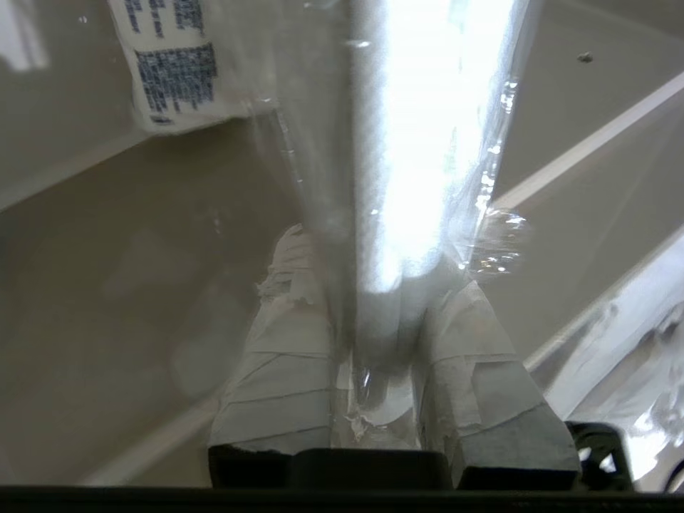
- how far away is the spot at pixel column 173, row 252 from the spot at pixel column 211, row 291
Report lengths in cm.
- I get 2.8 cm.
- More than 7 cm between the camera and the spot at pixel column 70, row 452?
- yes
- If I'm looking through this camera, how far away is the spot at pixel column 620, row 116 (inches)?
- About 8.3 in.
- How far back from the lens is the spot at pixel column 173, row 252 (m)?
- I'd estimate 0.193 m.
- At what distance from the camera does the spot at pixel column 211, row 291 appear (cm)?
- The camera is 18.1 cm from the spot at pixel column 211, row 291.
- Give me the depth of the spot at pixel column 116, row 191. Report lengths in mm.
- It's 214 mm away.
